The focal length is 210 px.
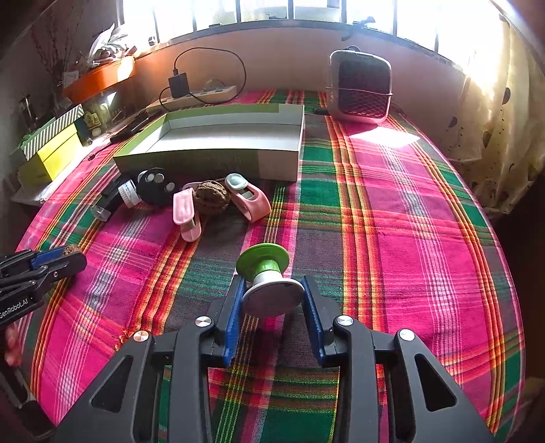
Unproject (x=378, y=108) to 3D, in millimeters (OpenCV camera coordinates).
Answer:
(185, -206, 284)

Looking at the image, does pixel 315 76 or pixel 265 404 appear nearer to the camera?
pixel 265 404

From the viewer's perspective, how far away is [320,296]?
0.305 feet

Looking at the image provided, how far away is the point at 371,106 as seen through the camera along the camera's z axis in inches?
11.11

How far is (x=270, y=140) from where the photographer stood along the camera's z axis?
263mm

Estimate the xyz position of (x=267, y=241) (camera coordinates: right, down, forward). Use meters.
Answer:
(-0.003, 0.010, 0.160)

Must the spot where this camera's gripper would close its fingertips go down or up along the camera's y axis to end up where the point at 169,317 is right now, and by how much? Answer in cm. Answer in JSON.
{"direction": "down", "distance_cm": 2.3}

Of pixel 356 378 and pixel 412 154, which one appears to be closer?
pixel 356 378

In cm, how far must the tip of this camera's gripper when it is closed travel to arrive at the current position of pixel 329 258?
4.8

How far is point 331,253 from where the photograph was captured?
0.493 feet

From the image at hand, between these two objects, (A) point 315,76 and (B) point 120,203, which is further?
(A) point 315,76

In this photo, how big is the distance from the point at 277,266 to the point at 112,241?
16.9 cm

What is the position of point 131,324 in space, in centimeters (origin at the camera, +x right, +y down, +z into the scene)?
(-10.1, 6.9, 11.4)

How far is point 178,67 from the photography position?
0.459 metres

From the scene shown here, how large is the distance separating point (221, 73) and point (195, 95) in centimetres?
13.6

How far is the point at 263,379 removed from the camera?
9.6cm

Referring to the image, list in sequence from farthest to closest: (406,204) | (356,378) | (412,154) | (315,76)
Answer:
(315,76)
(412,154)
(406,204)
(356,378)

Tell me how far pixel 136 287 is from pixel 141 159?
6.16 inches

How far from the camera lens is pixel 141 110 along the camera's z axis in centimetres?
53.1

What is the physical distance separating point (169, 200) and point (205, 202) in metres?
0.052

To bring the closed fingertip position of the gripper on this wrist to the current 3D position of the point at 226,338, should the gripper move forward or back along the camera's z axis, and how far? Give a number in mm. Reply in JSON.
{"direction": "back", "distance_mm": 60}

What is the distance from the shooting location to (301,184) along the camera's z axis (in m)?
0.201

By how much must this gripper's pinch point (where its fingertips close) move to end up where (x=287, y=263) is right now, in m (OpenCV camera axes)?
(0.008, -0.016, -0.009)

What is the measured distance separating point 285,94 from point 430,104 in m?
0.438

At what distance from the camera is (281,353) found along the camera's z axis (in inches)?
4.18

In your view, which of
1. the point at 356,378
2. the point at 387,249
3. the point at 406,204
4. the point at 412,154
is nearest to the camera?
the point at 356,378

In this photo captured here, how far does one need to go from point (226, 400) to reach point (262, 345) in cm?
4.2
